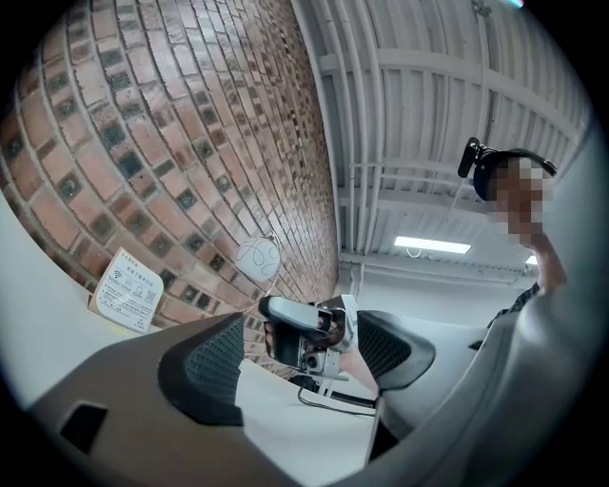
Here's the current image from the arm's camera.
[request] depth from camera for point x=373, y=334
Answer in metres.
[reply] 0.066 m.
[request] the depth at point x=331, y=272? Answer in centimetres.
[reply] 233.3 cm.
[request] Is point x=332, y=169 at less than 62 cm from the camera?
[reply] No.
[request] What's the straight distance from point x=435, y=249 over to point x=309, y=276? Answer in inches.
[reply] 78.4 in.
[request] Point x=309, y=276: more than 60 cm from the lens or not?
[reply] Yes.
